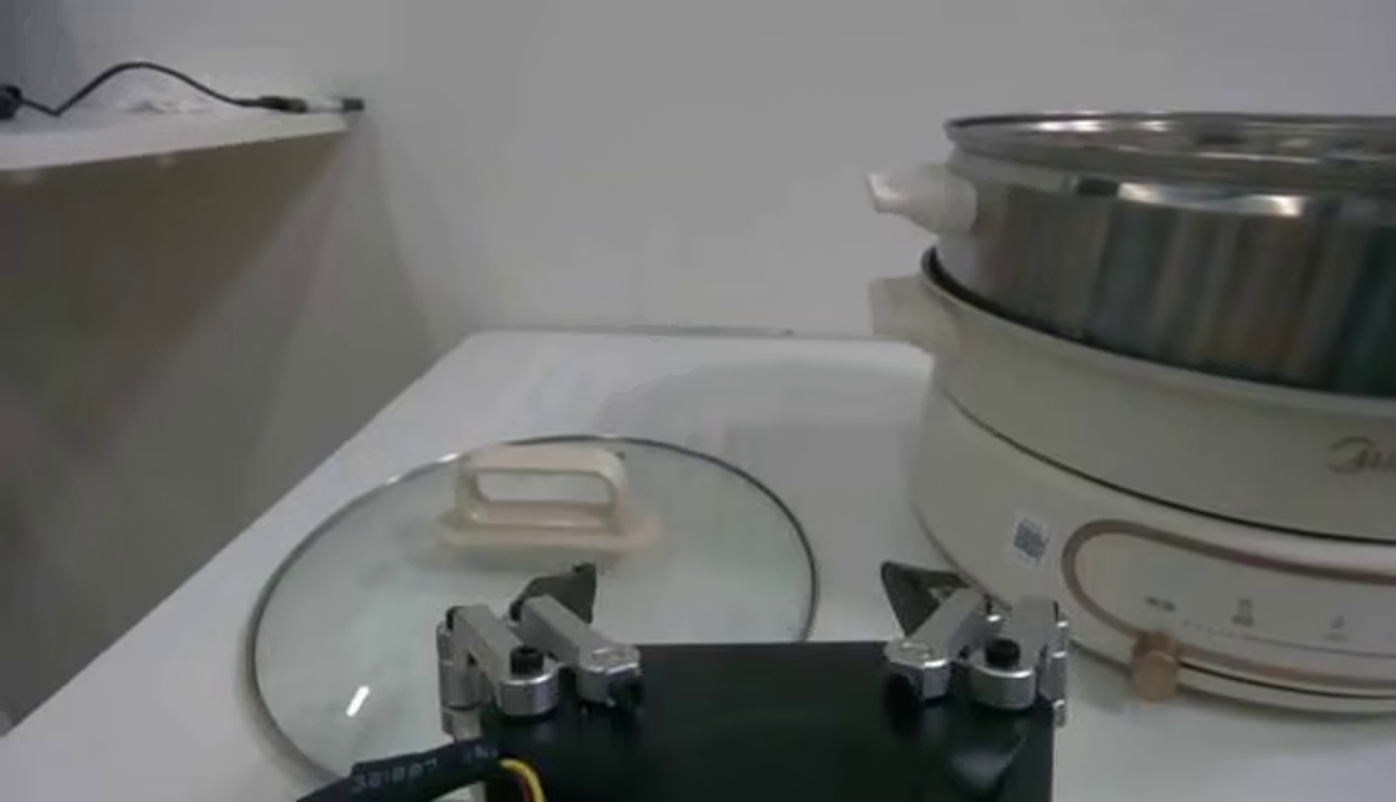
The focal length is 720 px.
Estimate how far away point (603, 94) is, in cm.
64.0
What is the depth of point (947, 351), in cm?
35.4
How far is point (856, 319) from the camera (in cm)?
71.1
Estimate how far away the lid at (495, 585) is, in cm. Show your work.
True size ≈ 28.6 cm
Opposite edges: (248, 659), (779, 502)
Size in pixels = √((779 − 248)² + (659 − 502)²) = 554 px
Distance from the camera = focal length × true size ÷ size in pixels = 720 × 28.6 ÷ 554 = 37.2 cm
